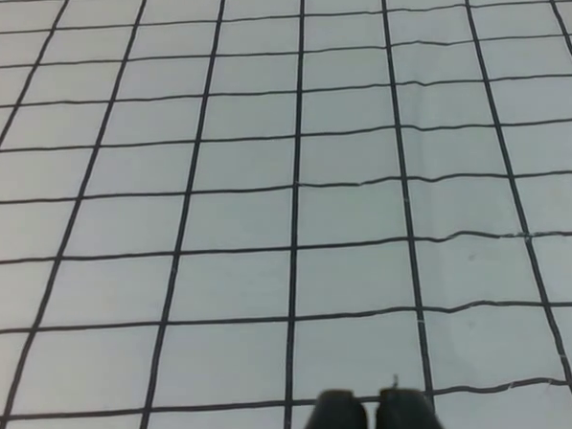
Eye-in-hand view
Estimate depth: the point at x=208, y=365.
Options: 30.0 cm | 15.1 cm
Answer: 30.0 cm
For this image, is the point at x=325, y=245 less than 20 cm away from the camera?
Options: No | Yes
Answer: No
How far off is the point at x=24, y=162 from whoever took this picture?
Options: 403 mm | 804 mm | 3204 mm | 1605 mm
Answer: 403 mm
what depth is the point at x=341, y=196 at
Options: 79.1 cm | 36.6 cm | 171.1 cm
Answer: 36.6 cm
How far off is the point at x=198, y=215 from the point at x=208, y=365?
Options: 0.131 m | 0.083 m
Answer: 0.083 m
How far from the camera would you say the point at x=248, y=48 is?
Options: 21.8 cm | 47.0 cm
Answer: 47.0 cm
